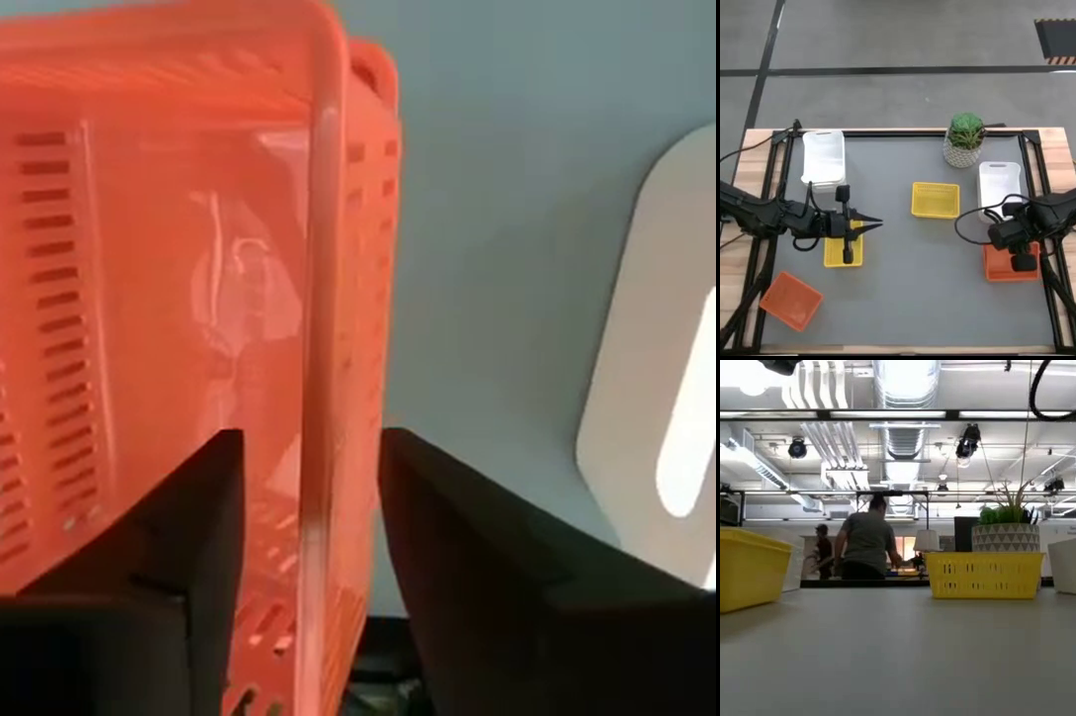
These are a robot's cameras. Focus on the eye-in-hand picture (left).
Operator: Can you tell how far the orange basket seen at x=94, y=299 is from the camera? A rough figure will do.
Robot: ~19 cm
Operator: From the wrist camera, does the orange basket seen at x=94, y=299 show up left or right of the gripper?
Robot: left
